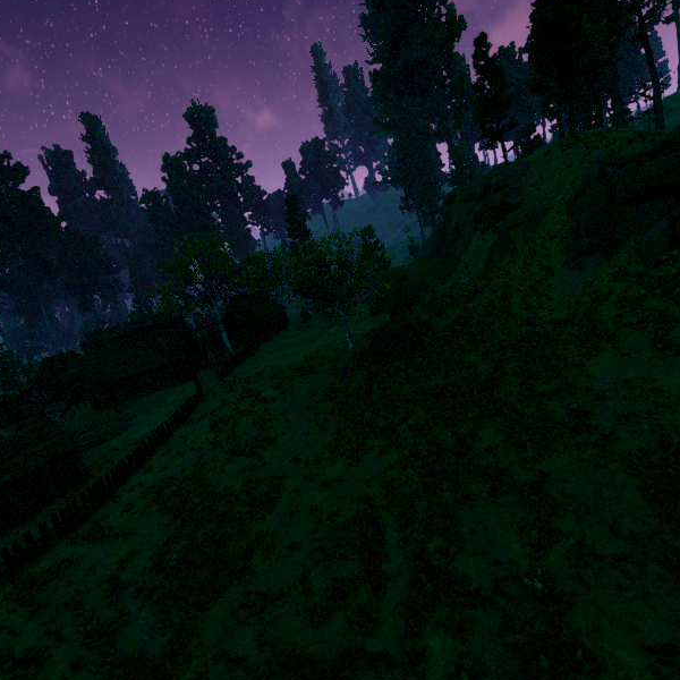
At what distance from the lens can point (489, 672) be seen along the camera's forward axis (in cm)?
848

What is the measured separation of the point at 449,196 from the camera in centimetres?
5340

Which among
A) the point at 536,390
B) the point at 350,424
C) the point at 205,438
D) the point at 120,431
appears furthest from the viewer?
the point at 120,431

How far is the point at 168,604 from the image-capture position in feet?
43.7

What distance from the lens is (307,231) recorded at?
74.4m

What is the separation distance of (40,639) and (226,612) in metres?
6.26

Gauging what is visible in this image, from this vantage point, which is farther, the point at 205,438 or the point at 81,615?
the point at 205,438

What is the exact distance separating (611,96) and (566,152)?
29581 millimetres

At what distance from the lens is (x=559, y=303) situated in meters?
21.3

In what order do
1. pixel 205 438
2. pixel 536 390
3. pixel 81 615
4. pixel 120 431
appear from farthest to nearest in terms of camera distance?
pixel 120 431
pixel 205 438
pixel 536 390
pixel 81 615

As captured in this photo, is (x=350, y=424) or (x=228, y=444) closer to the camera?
(x=350, y=424)

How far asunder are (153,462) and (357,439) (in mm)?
15096

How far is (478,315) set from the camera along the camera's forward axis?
26.2m

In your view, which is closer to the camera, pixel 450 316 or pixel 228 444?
pixel 228 444

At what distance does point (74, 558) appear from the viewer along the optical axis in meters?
16.1

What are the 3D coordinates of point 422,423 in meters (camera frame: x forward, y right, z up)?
(18.39, 4.10, -4.18)

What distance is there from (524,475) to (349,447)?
348 inches

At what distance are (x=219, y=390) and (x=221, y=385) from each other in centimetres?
117

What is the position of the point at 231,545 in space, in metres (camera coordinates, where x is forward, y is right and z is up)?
(15.74, -4.67, -8.82)

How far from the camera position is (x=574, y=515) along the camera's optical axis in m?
11.3

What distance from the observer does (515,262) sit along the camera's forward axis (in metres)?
27.8

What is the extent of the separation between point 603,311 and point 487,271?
485 inches

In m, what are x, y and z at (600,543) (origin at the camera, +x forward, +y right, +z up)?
(10.25, 7.17, -5.61)
